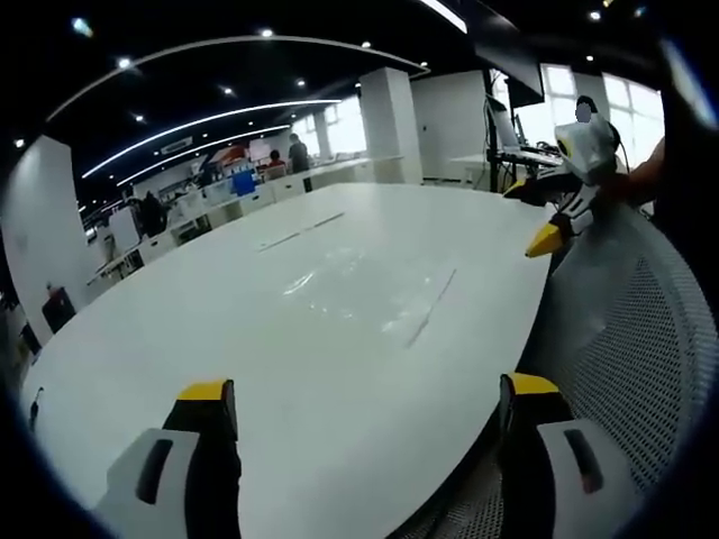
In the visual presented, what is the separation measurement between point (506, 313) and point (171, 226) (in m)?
2.398

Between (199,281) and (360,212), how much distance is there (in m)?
0.509

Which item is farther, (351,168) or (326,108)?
(326,108)

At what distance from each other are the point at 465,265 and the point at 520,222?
0.281 metres

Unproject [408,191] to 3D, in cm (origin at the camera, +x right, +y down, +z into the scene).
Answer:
(16.5, -32.1, 92.0)

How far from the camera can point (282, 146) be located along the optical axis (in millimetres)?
5169

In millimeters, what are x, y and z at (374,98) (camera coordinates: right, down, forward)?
(135, -3216, 3607)

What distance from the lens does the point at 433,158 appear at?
178.42 inches

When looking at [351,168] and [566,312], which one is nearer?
[566,312]

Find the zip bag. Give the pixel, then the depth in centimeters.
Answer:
(364, 294), 34.0 centimeters

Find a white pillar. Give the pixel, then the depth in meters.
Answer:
(388, 122), 3.686 meters

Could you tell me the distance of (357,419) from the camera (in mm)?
176

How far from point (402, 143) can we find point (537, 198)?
161.57 inches

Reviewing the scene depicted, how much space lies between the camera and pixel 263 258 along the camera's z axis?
0.524 m

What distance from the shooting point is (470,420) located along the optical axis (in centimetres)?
15.5

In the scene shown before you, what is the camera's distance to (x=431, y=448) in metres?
0.141

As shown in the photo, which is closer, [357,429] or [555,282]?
[357,429]

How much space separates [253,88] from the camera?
3171 millimetres

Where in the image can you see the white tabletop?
(167, 359)

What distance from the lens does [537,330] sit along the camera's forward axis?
9.24 inches
